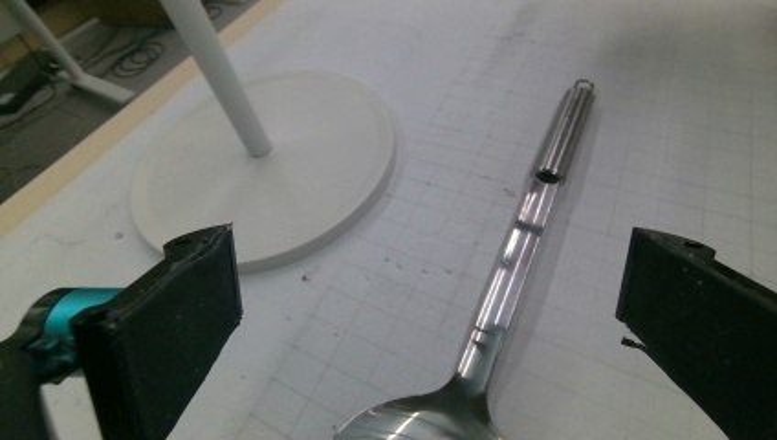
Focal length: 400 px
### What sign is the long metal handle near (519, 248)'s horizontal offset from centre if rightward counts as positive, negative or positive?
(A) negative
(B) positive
B

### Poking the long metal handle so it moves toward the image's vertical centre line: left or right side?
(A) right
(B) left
A

